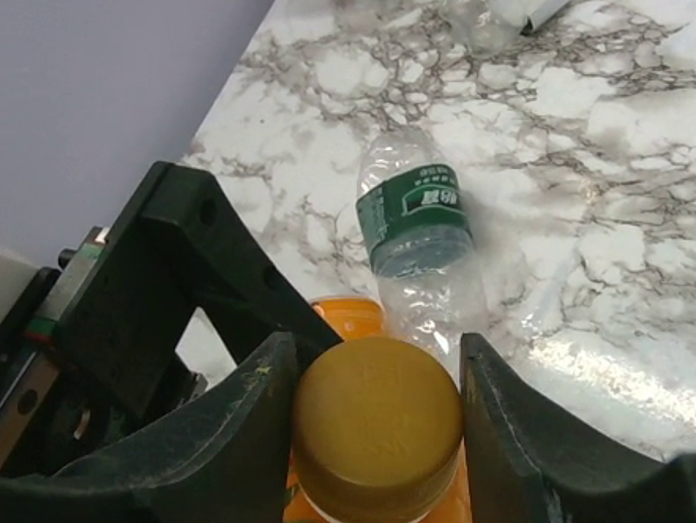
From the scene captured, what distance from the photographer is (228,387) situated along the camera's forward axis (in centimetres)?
11.0

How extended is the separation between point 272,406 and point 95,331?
69 millimetres

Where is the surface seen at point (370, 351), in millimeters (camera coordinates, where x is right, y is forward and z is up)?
(5, 146, -21)

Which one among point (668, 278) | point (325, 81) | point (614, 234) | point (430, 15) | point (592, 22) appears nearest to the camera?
point (668, 278)

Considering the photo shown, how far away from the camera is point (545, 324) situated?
1.219ft

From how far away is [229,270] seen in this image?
184 millimetres

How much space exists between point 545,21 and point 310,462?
42.7 cm

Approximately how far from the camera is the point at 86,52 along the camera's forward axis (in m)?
0.686

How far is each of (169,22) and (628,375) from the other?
0.637m

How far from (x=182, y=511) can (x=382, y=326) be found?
0.346m

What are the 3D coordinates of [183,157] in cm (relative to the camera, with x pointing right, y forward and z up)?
(-19.1, 74.6, 12.2)

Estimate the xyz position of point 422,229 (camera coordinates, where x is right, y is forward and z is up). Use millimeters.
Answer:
(48, 398, 20)

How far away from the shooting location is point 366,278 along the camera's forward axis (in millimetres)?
482

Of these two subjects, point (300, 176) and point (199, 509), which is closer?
point (199, 509)

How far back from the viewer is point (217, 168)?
2.261 ft

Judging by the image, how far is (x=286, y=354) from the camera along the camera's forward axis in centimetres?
13.3

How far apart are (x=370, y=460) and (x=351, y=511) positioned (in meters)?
0.014

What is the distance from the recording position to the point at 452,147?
0.482m

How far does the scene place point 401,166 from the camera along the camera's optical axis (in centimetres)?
44.1

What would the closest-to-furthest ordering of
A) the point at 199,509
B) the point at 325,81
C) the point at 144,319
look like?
1. the point at 199,509
2. the point at 144,319
3. the point at 325,81

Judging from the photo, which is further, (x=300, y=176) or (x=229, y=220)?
(x=300, y=176)

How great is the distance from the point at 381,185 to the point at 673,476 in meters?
0.405
